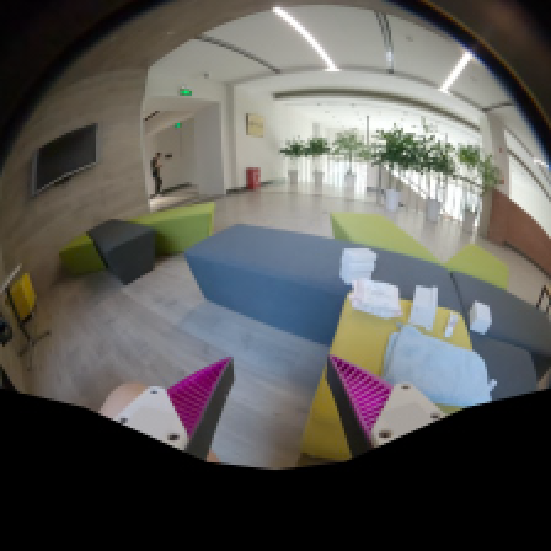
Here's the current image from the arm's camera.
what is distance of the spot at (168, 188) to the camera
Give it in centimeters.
About 590 cm from the camera.
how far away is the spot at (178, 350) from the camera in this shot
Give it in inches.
Roughly 37 in from the viewpoint.
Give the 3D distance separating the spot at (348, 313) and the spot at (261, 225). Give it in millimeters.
Around 2354 mm.
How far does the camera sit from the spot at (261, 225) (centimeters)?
I'd say 275 cm.
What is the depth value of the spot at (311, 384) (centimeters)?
The spot at (311, 384) sits about 81 cm away.
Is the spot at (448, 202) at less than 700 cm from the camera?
Yep.
